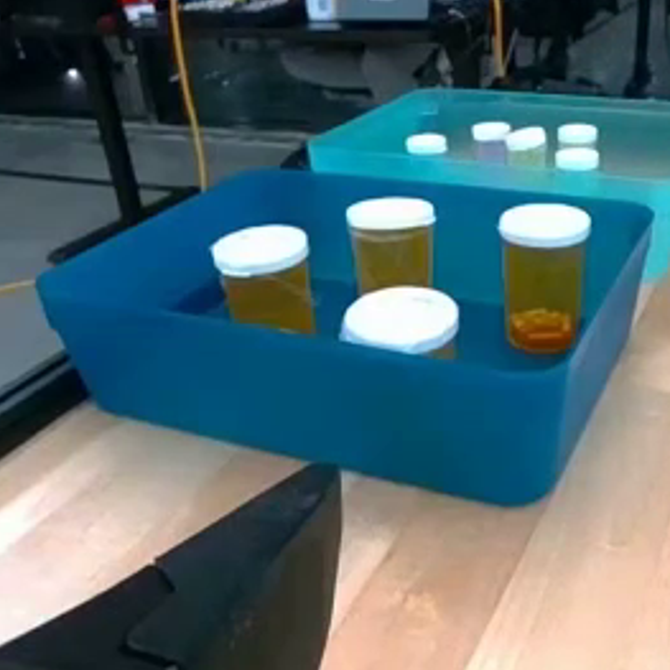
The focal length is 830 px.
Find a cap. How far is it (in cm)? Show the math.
Location: (266, 248)
Edges: (215, 258), (306, 243)
Apparent size = √((306 − 215)² + (258 − 243)²) = 92 px
Actual size ≈ 4.3 cm
Depth = focal length × actual size / apparent size = 830 × 4.3 / 92 = 38.8 cm
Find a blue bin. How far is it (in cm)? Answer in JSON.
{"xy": [462, 426], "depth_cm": 30.9}
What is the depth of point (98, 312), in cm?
35.7
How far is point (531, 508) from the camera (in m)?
0.330
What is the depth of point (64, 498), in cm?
34.6
